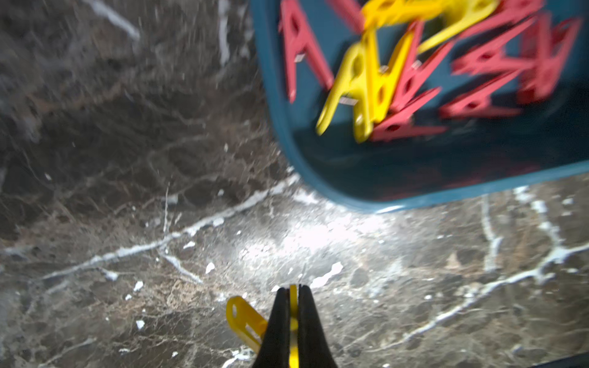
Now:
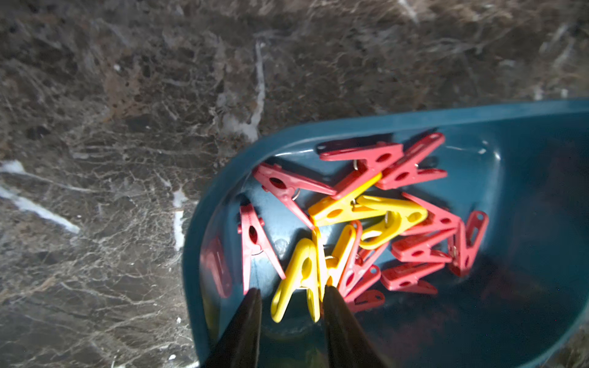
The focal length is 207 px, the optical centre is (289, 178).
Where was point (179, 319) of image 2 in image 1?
[225, 147]
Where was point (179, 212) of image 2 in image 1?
[223, 22]
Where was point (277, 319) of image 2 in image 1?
[322, 130]
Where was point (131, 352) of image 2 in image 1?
[182, 181]
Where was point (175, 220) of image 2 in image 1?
[219, 31]
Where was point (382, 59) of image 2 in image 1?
out of view
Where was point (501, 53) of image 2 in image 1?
out of view
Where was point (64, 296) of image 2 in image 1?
[127, 108]
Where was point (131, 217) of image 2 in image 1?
[182, 24]
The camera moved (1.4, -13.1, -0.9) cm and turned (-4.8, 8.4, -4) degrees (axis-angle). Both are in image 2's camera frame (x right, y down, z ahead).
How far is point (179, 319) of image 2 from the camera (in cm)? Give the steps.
Same point in image 1: (225, 147)
Lens distortion: small, but non-square pixels can throw off triangulation
Depth by eye ≈ 14.7 cm
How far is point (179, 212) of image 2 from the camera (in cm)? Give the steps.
Same point in image 1: (223, 22)
Lens distortion: small, but non-square pixels can throw off triangulation
Depth by eye ≈ 13.0 cm
